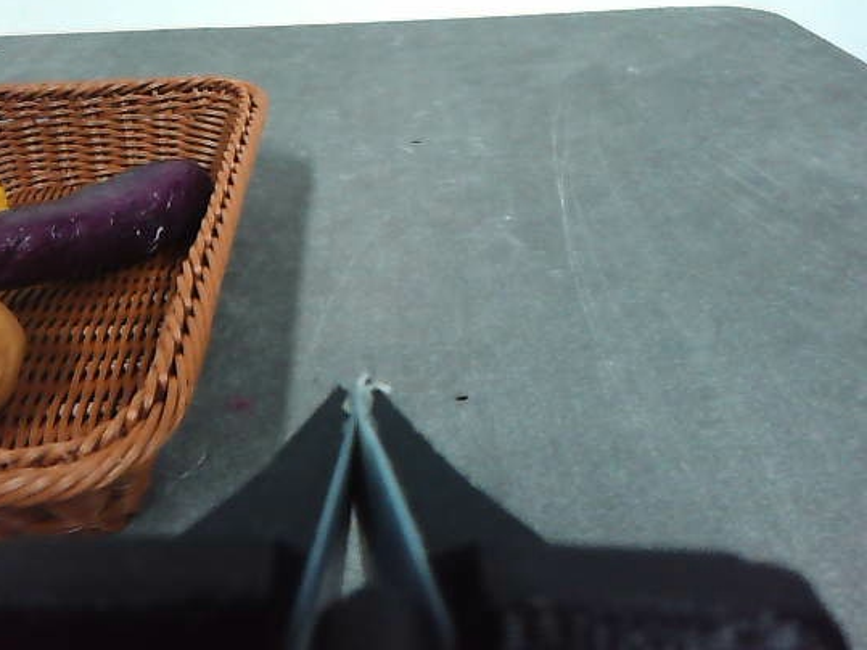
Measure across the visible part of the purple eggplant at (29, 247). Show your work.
Actual span ≈ 3.2 cm
Endpoints: (18, 207), (40, 282)
Span in the image = √((40 − 18)² + (282 − 207)²) = 78 px
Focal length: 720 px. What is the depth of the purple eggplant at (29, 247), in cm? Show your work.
Depth = focal length × actual span ÷ span in the image = 720 × 3.2 ÷ 78 = 29.5 cm
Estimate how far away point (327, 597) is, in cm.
9.1
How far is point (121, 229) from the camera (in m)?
0.32
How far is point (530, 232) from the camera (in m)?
0.39
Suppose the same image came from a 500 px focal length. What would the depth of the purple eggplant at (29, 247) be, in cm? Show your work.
Depth = focal length × actual span ÷ span in the image = 500 × 3.2 ÷ 78 = 20.5 cm
